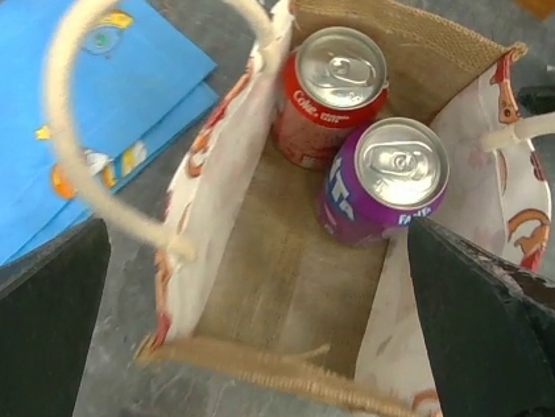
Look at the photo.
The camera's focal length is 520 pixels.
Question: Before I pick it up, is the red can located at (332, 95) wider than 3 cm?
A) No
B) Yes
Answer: B)

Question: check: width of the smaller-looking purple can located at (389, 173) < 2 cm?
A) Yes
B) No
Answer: B)

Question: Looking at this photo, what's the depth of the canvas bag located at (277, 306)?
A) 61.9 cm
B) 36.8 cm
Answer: B)

